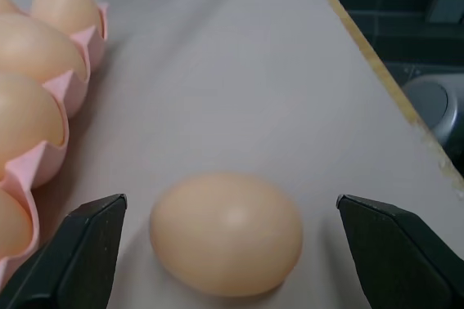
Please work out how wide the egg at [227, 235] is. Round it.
The real-world width of the egg at [227, 235] is close to 4 cm.

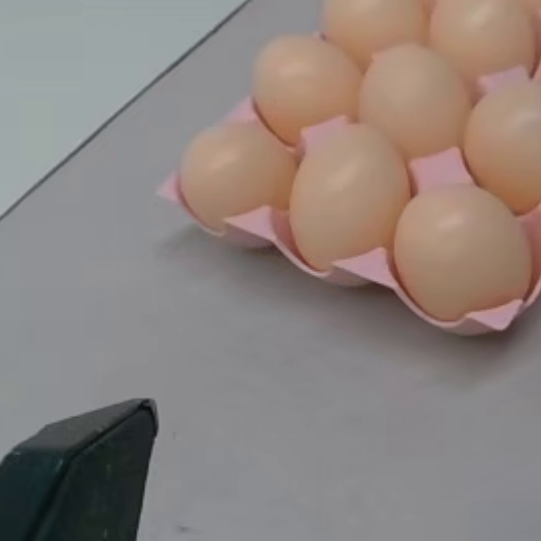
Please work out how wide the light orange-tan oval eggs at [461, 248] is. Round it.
The real-world width of the light orange-tan oval eggs at [461, 248] is close to 4 cm.

